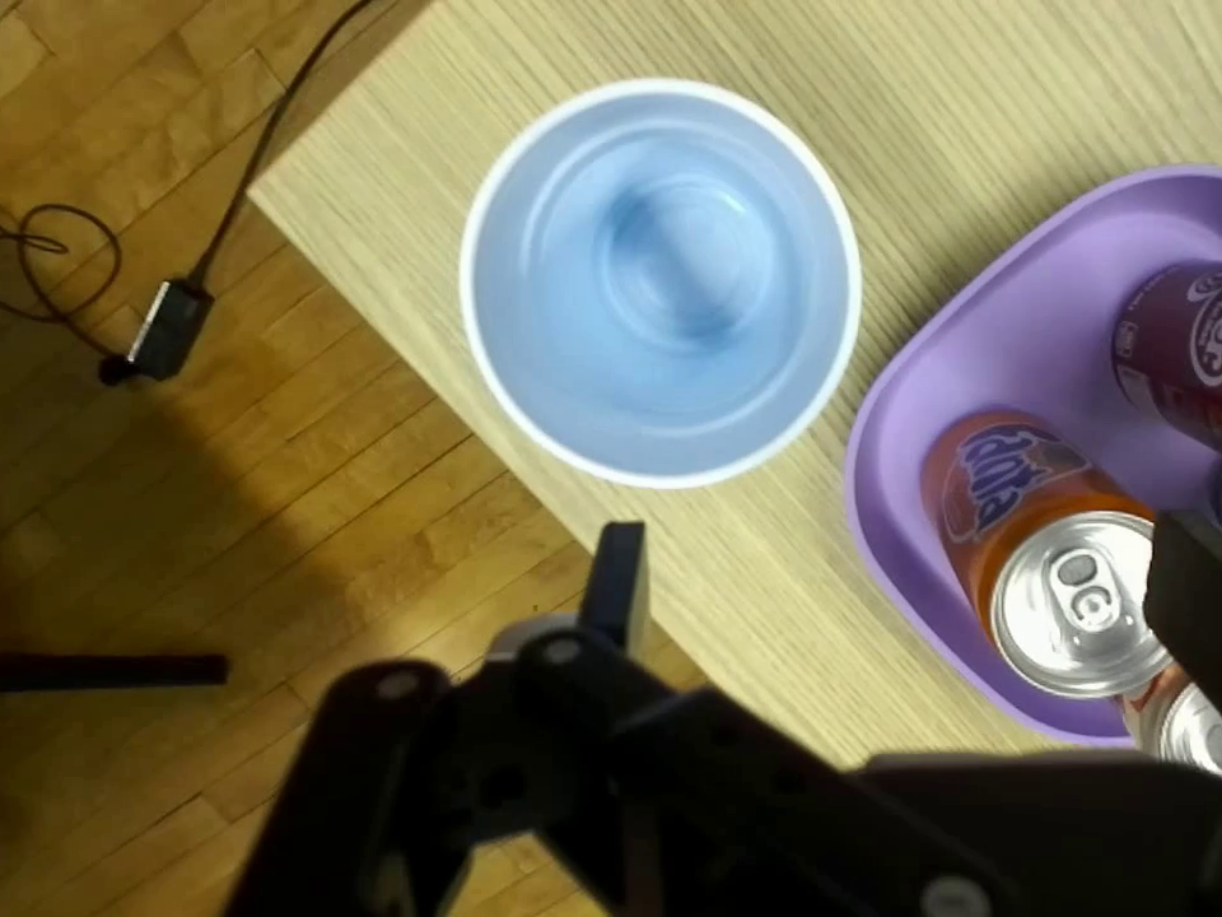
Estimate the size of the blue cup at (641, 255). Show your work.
Real size ≈ 9.2 cm
Edges: (547, 114), (774, 455)
Apparent size = √((774 − 547)² + (455 − 114)²) = 410 px
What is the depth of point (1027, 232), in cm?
32.3
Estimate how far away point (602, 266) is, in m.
0.316
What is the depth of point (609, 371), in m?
0.276
